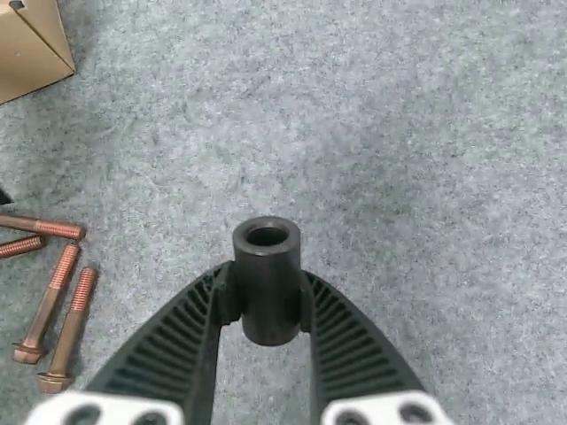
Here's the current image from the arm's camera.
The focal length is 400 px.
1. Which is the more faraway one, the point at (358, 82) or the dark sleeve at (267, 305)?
The point at (358, 82)
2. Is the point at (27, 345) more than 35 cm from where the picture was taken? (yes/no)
No
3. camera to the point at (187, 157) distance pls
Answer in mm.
283 mm
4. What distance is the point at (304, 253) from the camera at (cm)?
26.0 cm
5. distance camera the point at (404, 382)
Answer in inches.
3.3 in
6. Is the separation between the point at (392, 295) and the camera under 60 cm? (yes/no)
Yes
